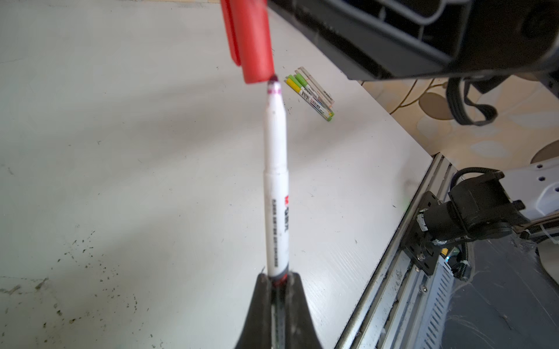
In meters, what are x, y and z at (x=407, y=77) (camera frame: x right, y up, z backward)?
(0.053, 0.038, -0.081)

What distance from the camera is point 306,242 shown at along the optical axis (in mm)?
304

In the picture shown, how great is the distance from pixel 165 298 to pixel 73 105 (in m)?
0.281

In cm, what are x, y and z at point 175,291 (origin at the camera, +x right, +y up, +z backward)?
(-11.7, -12.3, -21.9)

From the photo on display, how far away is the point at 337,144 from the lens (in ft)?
1.451

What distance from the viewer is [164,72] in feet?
1.185

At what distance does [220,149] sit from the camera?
0.327 metres

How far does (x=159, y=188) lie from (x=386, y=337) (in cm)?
37.5

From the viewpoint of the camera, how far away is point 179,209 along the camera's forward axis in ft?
0.854

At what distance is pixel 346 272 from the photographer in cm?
30.6

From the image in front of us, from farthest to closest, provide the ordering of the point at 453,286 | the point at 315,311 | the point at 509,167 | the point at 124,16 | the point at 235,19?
the point at 509,167 > the point at 124,16 > the point at 453,286 > the point at 315,311 > the point at 235,19

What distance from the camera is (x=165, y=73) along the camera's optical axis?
36.2cm

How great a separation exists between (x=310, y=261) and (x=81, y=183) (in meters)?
0.313

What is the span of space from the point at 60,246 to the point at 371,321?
0.392 metres

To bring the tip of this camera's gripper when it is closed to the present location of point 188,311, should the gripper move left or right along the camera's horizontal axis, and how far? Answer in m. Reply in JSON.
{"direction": "left", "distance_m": 0.099}

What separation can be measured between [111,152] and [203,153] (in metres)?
0.117

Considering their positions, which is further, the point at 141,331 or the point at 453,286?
the point at 453,286

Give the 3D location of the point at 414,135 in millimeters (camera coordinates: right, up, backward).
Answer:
(447, 119, -641)

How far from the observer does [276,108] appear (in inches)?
2.80

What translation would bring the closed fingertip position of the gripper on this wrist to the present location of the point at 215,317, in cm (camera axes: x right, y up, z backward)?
(-7.1, -10.2, -12.7)

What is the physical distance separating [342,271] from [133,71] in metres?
0.470

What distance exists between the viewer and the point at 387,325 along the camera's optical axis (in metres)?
0.289

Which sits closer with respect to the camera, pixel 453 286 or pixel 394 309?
pixel 394 309

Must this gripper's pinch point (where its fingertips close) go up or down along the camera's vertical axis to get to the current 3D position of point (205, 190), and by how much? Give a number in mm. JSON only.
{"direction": "up", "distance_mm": 29}

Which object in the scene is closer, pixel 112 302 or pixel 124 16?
pixel 112 302

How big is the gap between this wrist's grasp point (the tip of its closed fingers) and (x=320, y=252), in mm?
230

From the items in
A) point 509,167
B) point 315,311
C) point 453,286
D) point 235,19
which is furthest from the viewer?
point 509,167
